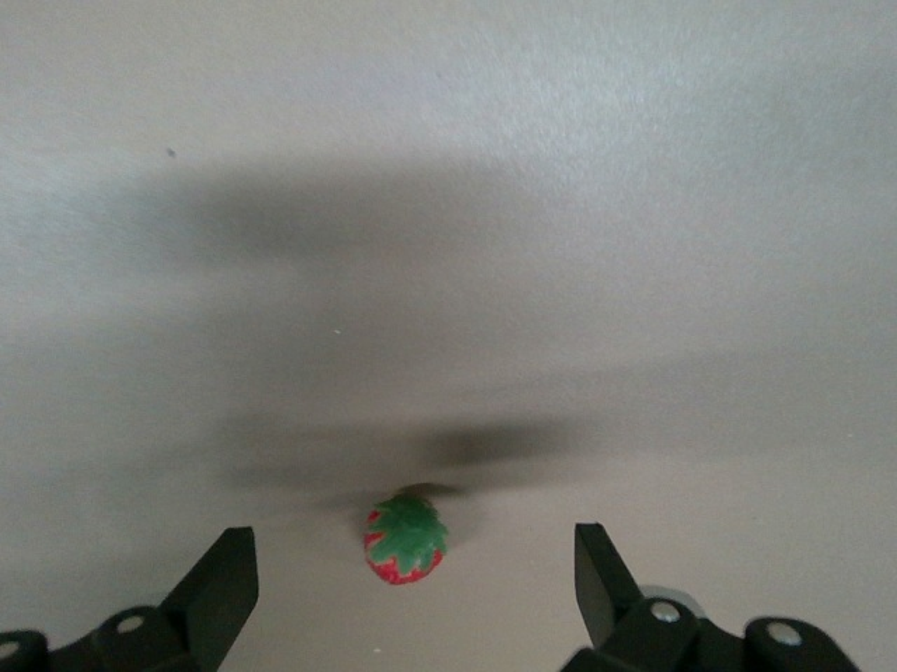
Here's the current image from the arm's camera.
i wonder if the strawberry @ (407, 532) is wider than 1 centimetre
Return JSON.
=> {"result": true}
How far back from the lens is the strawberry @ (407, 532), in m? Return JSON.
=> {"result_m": 0.193}
